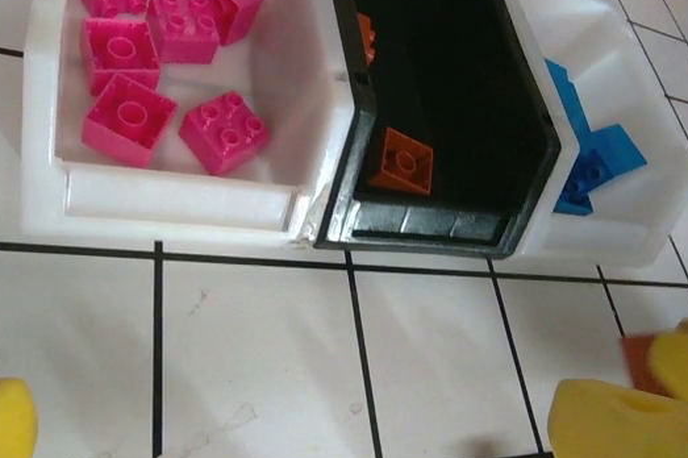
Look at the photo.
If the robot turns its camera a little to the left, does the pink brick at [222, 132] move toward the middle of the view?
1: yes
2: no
1
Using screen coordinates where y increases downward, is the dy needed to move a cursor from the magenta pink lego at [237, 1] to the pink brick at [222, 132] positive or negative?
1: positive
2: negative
1
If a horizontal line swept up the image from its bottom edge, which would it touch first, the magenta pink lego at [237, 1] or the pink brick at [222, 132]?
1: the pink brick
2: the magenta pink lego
1
